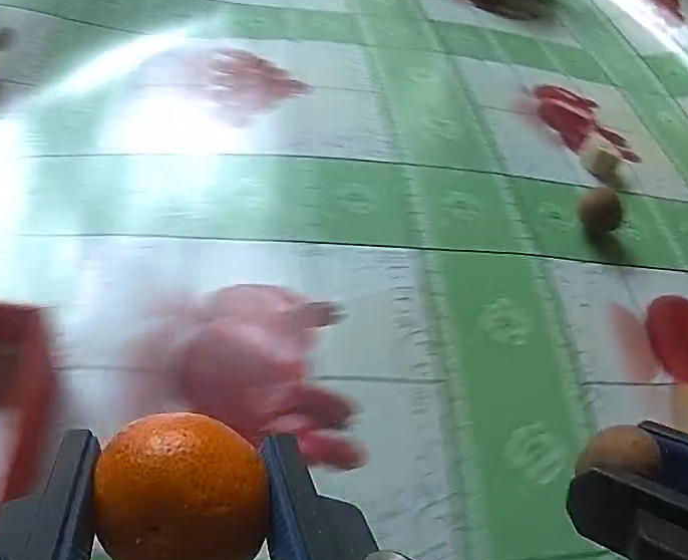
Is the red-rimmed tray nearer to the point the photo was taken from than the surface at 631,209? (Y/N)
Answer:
Y
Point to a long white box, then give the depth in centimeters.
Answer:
This photo doesn't show any long white box.
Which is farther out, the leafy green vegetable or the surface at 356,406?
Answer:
I can't answer that: there isn't a leafy green vegetable in the photo.
